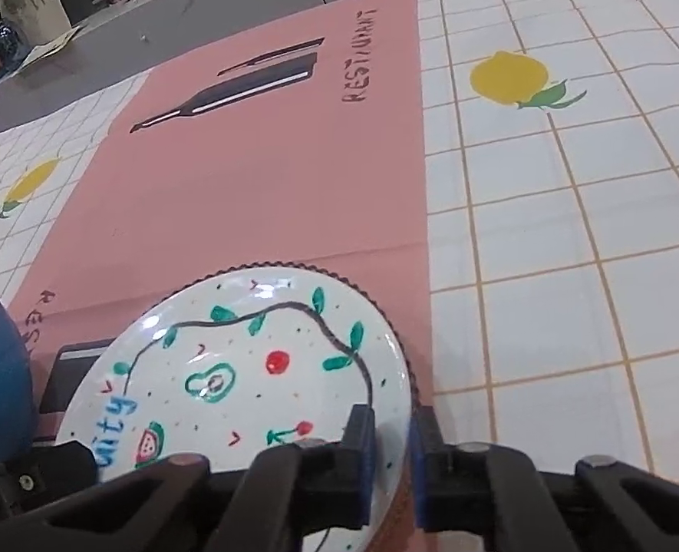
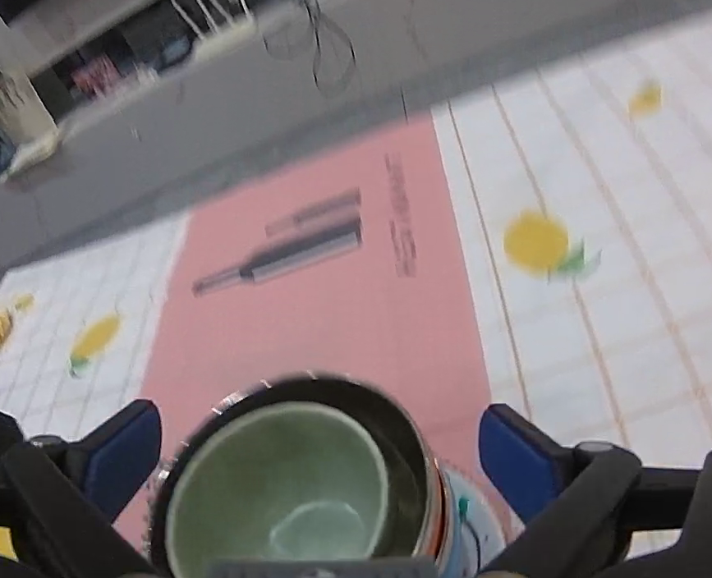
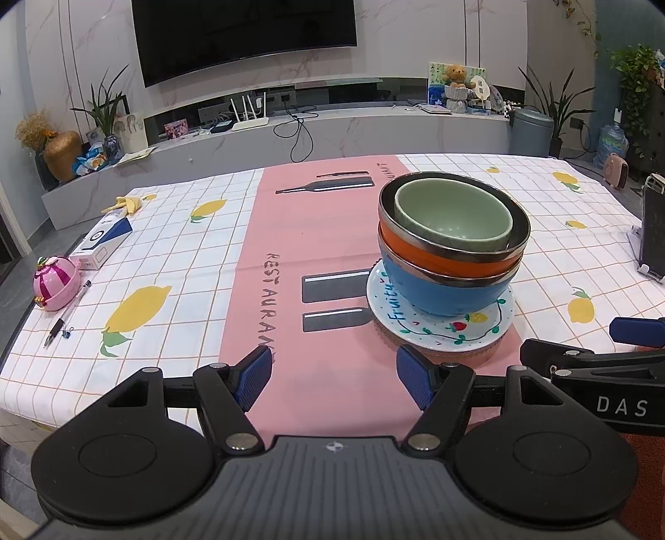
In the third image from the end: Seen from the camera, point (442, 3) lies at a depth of 16.7 inches.
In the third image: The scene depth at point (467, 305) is 8.6 inches.
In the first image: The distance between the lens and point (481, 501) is 3.5 inches.
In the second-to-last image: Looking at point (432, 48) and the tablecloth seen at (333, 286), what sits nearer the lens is the tablecloth seen at (333, 286).
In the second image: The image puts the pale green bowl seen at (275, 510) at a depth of 10.1 inches.
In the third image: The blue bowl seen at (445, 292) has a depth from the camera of 8.2 inches.
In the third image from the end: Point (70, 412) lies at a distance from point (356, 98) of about 9.9 inches.
